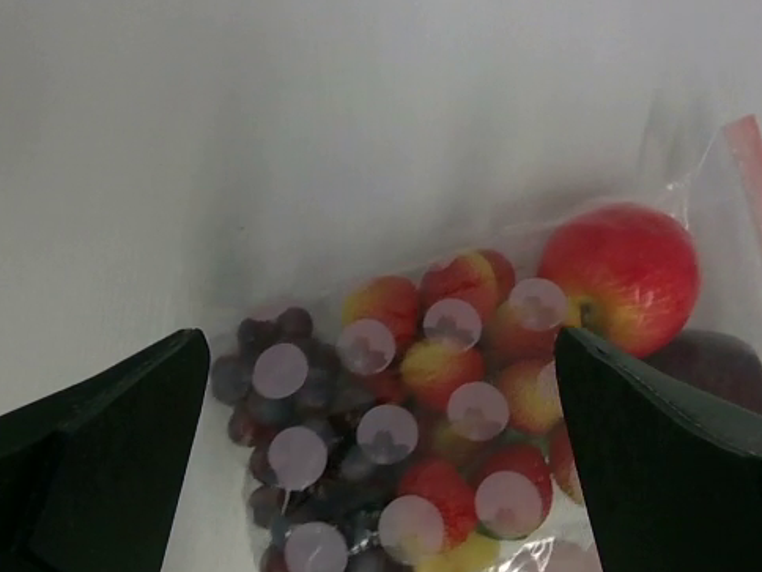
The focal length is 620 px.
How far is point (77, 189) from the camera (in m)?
0.334
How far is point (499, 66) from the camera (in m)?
0.353
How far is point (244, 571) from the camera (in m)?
0.349
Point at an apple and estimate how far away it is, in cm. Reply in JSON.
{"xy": [621, 278], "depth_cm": 28.6}
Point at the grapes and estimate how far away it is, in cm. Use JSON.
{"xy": [304, 424], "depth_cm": 26.7}
